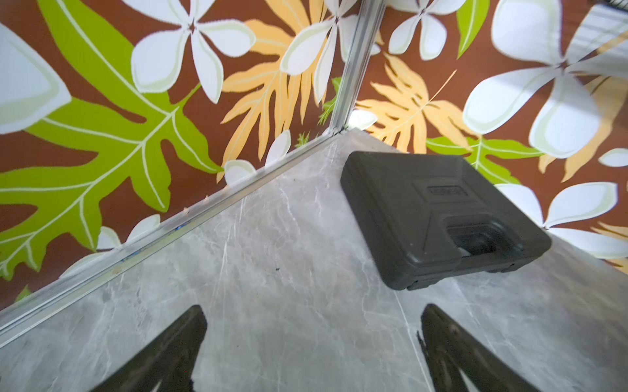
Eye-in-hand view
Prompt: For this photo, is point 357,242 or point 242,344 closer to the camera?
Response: Point 242,344 sits closer.

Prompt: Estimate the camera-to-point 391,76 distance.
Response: Maybe 18.8 inches.

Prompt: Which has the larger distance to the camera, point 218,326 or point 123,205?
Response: It's point 123,205.

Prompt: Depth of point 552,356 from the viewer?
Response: The depth is 9.6 inches.

